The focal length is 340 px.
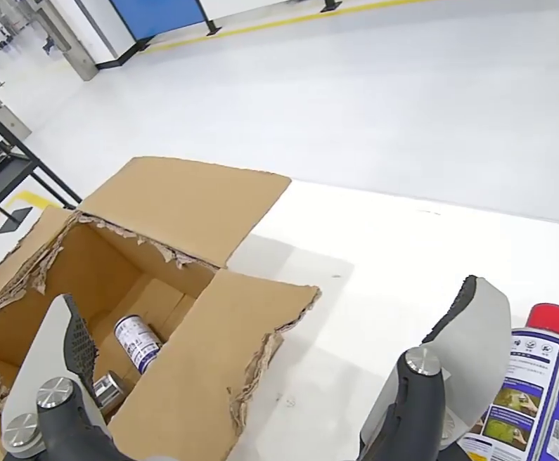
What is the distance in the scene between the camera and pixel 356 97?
193.8cm

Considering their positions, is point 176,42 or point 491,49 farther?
point 176,42

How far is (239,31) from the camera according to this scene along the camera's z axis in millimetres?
3295

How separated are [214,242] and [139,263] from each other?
24.7 centimetres

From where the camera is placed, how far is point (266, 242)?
52.6cm

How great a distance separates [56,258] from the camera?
45.1 centimetres

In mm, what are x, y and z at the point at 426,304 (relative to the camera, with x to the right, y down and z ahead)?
(159, 87, 381)

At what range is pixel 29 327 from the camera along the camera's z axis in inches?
17.14

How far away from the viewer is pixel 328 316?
0.413 meters

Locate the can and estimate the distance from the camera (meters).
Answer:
(541, 408), 0.234 meters

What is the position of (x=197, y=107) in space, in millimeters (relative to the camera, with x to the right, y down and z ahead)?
(-652, -886, 2597)

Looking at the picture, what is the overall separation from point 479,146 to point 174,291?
1.381m

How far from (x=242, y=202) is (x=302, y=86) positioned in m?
2.071

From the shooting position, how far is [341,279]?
44.0 cm

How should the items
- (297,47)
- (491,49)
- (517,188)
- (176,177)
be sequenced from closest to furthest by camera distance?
(176,177) < (517,188) < (491,49) < (297,47)

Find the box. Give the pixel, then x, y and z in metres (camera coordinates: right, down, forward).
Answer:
[117, 297], at (-0.270, 0.112, 0.525)

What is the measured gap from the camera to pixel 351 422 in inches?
13.01

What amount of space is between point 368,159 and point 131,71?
3.357 m

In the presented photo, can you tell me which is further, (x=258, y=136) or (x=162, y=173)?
(x=258, y=136)
